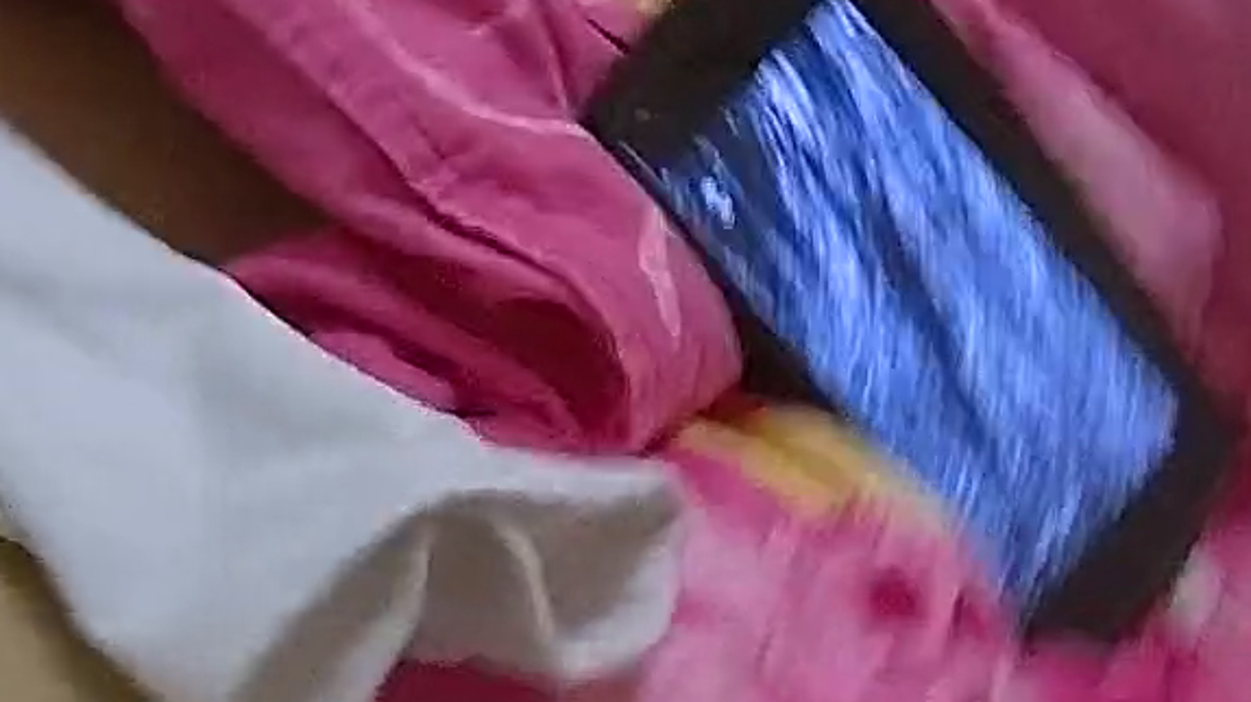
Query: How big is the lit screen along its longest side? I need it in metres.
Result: Around 0.116 m
